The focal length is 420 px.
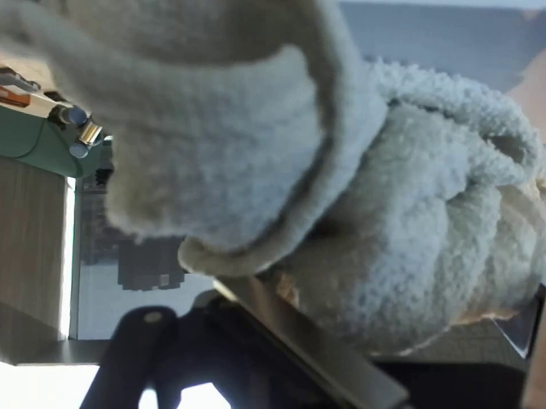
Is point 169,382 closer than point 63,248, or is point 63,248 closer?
point 169,382

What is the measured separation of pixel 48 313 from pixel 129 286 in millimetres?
629

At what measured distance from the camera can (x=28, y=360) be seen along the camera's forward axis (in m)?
3.209

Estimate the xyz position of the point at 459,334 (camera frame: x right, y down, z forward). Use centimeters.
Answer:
(94.9, 66.6, 207.6)

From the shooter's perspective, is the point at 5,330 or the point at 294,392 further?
the point at 5,330

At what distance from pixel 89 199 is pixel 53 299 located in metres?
0.917

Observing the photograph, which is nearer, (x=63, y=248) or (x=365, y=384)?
(x=365, y=384)

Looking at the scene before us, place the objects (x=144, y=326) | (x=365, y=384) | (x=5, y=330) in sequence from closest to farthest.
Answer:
(x=365, y=384) < (x=144, y=326) < (x=5, y=330)

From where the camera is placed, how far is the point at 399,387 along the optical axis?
7.4 centimetres

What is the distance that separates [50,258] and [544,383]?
12.843 ft

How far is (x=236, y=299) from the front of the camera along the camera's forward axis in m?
0.110

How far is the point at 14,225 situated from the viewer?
3.157 metres

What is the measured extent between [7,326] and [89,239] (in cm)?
99.3

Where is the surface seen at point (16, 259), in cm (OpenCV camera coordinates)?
(-187.1, 40.7, 316.1)

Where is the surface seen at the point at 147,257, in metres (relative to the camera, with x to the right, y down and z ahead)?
(-1.095, 0.460, 3.703)

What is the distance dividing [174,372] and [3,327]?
3.535 m

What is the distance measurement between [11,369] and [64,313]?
0.631 meters

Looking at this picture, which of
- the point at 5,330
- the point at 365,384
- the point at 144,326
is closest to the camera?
the point at 365,384

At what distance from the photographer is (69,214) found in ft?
12.350

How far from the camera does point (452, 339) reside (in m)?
2.077

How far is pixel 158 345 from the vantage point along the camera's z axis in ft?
0.321

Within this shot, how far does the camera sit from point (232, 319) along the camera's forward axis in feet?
0.350

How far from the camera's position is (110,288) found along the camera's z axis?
371.0 centimetres
